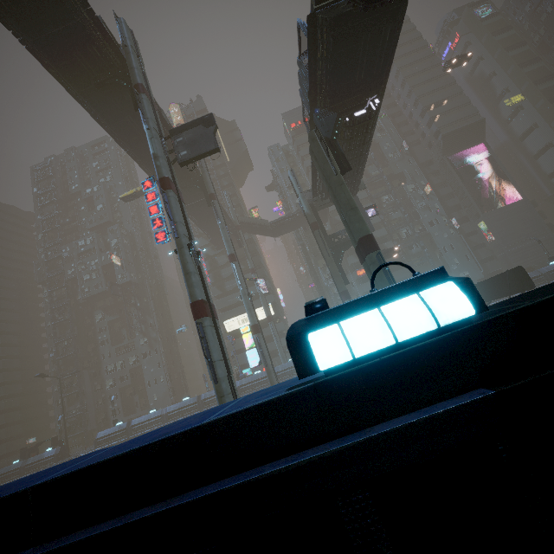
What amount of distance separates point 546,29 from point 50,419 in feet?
536

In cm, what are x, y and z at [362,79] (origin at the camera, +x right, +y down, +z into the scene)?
(556, -1290, 1806)

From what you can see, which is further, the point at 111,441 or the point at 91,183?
the point at 91,183

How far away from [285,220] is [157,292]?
38496 mm

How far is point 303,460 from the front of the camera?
5.25ft

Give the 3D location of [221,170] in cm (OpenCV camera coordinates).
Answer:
(-1332, -2550, 6606)

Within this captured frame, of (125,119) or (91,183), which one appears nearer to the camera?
(125,119)

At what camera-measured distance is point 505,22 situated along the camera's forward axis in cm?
7194

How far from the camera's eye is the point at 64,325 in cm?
6475

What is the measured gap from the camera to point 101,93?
969 inches

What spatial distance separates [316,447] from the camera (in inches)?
67.6

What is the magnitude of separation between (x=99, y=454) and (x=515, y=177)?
103 m

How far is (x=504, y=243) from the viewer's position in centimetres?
5241

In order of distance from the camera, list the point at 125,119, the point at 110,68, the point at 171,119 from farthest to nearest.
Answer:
the point at 171,119 → the point at 125,119 → the point at 110,68

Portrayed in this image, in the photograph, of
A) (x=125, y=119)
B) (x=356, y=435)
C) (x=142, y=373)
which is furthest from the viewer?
(x=142, y=373)

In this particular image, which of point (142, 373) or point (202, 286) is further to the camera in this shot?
point (142, 373)

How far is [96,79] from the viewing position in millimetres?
23203

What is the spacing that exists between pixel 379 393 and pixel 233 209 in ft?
176

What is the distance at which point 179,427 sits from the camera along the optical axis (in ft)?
7.21

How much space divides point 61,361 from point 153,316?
2186 centimetres

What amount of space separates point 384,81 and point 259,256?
140 ft

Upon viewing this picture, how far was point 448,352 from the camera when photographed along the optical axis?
5.82ft

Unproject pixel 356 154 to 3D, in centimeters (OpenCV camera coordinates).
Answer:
(667, -1032, 2333)
